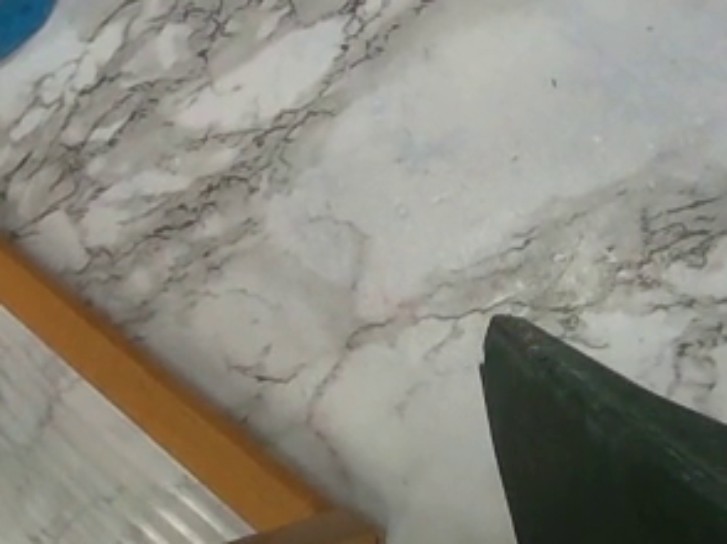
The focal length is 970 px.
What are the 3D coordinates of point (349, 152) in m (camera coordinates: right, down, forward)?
(-0.005, -0.039, 0.317)

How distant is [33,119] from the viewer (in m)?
0.40

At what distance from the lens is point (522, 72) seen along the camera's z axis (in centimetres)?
28.8

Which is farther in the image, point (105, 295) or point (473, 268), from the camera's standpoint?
point (105, 295)

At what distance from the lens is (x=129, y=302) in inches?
14.40

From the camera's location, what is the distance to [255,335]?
33.4 cm

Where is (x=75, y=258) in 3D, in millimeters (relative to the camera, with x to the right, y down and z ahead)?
(-116, -5, 381)

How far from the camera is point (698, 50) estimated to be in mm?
263

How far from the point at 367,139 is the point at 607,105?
76 millimetres

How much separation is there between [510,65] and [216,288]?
0.13 meters

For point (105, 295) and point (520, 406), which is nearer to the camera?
point (520, 406)

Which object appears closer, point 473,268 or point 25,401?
point 473,268

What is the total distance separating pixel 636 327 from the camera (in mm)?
270

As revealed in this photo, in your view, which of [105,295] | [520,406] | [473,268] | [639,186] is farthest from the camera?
[105,295]

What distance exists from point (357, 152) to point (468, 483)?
0.11 meters

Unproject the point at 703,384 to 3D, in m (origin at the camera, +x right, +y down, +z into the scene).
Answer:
(0.085, 0.028, 0.261)

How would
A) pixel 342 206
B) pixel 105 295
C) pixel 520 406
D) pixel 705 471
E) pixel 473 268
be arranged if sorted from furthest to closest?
pixel 105 295
pixel 342 206
pixel 473 268
pixel 520 406
pixel 705 471

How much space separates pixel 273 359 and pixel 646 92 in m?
0.14

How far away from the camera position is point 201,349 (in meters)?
0.35

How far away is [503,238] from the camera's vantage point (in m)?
0.29

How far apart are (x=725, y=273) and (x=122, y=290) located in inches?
8.40

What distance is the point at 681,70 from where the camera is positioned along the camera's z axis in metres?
0.27
